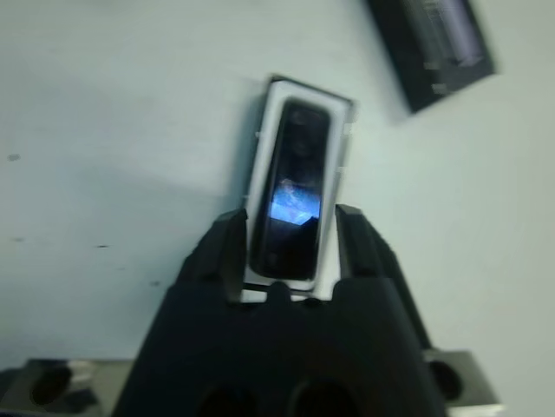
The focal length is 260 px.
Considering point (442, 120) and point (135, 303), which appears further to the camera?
point (442, 120)

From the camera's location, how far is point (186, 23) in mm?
136

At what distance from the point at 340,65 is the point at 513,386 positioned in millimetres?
282

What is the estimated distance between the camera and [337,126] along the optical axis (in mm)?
136

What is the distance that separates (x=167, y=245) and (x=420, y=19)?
188 mm

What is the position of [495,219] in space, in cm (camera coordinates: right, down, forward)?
(15.9, -0.3, 19.4)

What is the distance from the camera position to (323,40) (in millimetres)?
156

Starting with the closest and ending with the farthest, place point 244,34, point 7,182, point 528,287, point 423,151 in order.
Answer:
point 7,182
point 244,34
point 423,151
point 528,287

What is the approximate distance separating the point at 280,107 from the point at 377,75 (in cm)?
8.3

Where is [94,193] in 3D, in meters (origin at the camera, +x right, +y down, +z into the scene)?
(-0.095, -0.015, 0.127)

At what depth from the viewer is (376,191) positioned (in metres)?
0.168

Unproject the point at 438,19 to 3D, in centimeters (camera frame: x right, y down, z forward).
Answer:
(8.8, -11.8, 14.7)

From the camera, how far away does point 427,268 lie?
0.589ft

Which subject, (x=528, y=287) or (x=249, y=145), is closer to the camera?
(x=249, y=145)

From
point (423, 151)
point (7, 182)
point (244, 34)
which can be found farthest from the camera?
point (423, 151)

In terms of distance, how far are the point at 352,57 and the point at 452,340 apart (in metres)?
0.207

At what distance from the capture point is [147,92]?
5.20 inches

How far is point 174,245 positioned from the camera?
13.7 cm

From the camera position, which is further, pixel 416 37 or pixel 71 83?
pixel 416 37

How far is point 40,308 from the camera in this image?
0.121 meters

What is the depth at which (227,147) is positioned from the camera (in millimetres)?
142

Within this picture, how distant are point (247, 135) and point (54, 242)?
11.0cm

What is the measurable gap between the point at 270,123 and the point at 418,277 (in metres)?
0.141
